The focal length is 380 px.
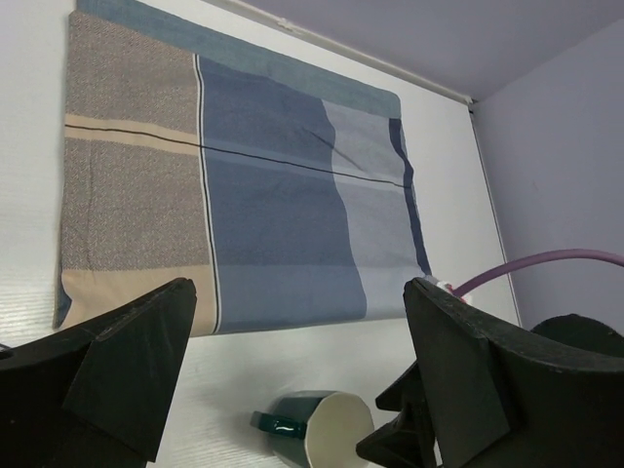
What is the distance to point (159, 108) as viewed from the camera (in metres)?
0.454

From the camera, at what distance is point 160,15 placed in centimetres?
49.5

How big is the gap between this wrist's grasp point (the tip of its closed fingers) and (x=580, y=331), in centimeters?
20.1

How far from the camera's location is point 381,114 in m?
0.700

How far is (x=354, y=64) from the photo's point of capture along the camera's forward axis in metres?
0.703

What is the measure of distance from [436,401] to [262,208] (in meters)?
0.406

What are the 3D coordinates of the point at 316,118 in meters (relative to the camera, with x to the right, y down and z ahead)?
(0.002, -0.189, 0.595)

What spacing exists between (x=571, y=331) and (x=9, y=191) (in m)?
0.478

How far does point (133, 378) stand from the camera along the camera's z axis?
98mm

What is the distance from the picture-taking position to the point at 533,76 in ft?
2.775

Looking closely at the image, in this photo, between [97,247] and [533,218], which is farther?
[533,218]

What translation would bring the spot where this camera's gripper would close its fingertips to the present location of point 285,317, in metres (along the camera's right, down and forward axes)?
(-0.030, 0.077, 0.310)

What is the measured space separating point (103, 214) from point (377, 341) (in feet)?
1.290

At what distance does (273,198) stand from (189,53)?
0.728 ft

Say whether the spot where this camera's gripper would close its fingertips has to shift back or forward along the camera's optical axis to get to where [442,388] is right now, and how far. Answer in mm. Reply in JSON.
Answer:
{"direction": "back", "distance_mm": 42}

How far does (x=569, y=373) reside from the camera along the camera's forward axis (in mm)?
53

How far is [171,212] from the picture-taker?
428mm

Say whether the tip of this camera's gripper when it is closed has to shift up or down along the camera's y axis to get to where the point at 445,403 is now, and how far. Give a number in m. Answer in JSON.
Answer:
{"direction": "down", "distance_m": 0.029}

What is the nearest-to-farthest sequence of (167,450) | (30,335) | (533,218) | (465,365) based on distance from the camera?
1. (465,365)
2. (30,335)
3. (167,450)
4. (533,218)

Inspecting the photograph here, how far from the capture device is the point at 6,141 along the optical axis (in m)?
0.365

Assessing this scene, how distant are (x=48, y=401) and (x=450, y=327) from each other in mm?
89

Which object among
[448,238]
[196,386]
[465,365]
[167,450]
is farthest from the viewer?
[448,238]

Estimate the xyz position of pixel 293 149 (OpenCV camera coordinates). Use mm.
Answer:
(-30, -130, 552)

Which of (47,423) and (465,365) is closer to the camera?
(47,423)

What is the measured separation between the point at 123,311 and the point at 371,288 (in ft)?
1.514

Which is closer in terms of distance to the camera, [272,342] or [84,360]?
[84,360]

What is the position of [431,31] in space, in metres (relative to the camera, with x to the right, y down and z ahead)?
(0.218, -0.388, 0.705)
